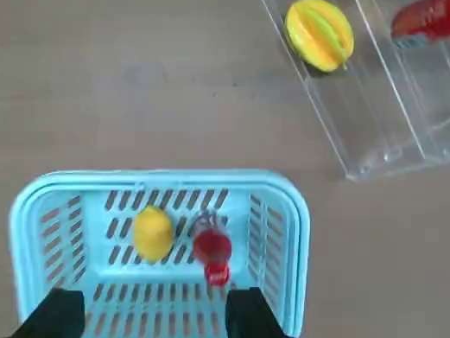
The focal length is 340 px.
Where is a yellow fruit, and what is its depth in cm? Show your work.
Position in the image: (319, 30)
Edge pixels: (292, 4), (346, 59)
Size in pixels = √((346 - 292)² + (59 - 4)²) = 77 px
Physical size ≈ 10.1 cm
Distance from the camera = focal length · physical size / size in pixels = 340 · 10.1 / 77 = 44.6 cm
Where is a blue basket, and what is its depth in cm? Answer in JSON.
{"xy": [155, 316], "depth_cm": 46.3}
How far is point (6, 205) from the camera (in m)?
0.54
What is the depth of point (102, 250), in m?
0.55
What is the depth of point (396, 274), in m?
0.56
